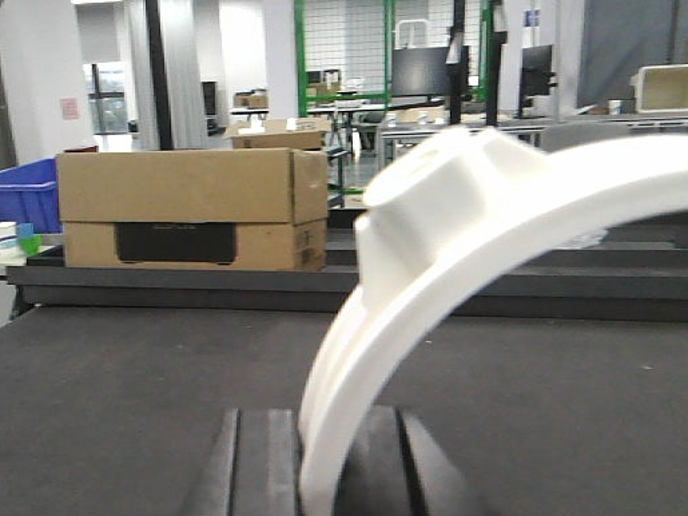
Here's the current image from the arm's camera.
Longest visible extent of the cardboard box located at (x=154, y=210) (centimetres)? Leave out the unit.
49

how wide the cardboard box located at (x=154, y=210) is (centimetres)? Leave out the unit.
21

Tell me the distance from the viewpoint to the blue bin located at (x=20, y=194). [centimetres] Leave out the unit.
188

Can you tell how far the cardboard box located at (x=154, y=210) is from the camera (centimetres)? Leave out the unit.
119

